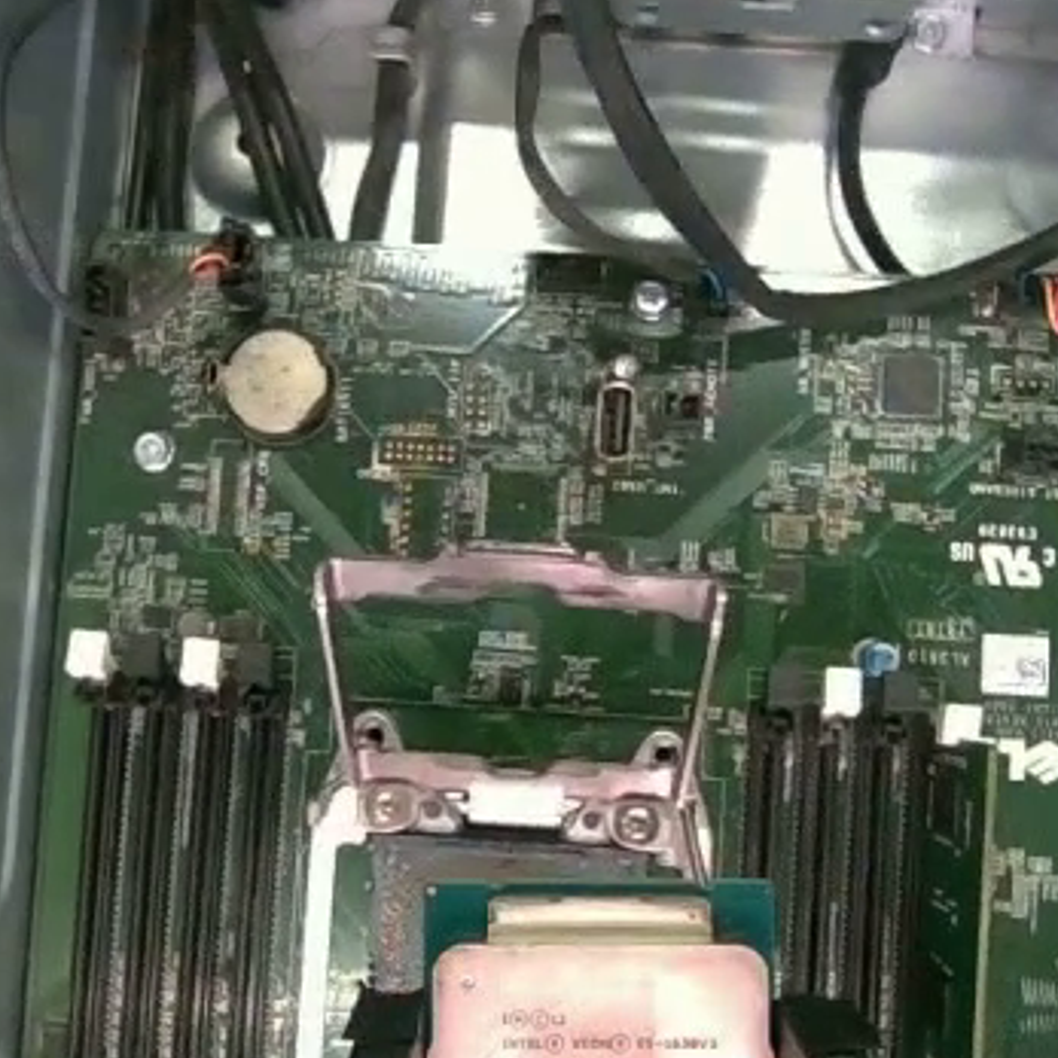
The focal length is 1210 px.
Should the coin battery go left or right if it is to be horizontally centred in this photo? -> right
Is the coin battery less than 40 mm wide from edge to edge? Return a boolean. -> true
